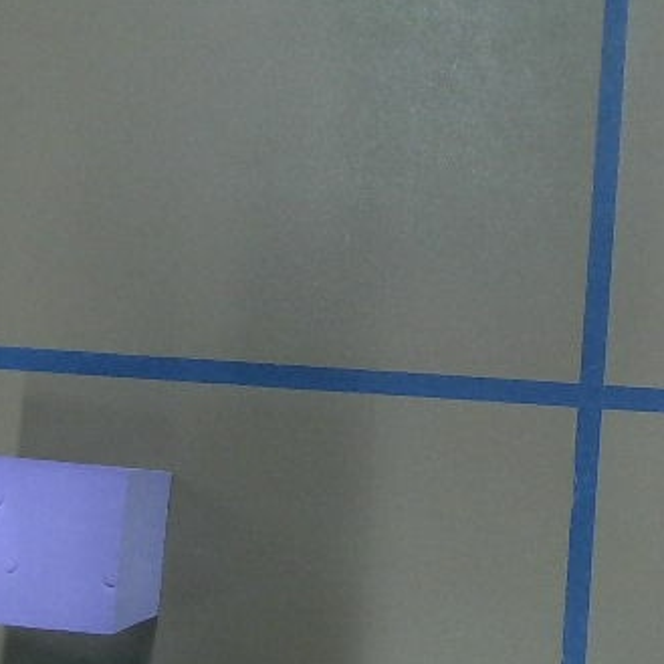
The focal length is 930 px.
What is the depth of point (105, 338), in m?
0.40
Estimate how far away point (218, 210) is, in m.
0.40
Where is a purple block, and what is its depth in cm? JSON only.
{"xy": [59, 545], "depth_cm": 33.5}
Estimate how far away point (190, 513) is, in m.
0.39
